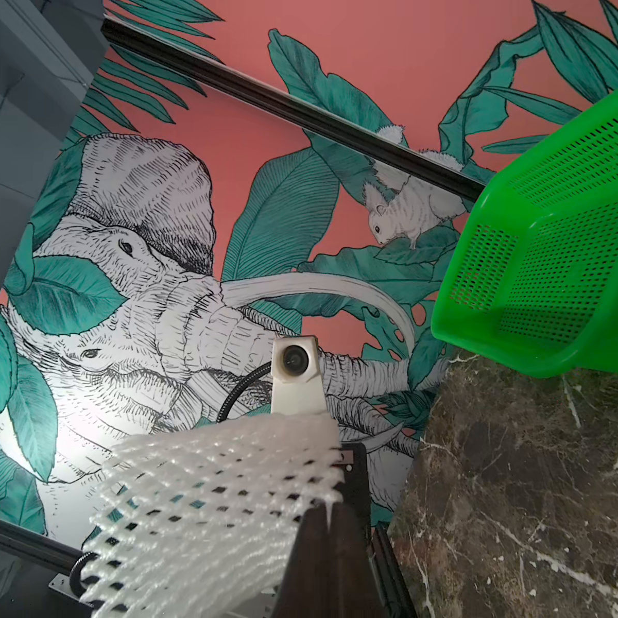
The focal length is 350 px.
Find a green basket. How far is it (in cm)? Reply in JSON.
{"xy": [534, 299], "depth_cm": 48.9}
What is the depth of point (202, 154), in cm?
74.4
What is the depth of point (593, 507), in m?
0.311
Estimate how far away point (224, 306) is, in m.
0.744
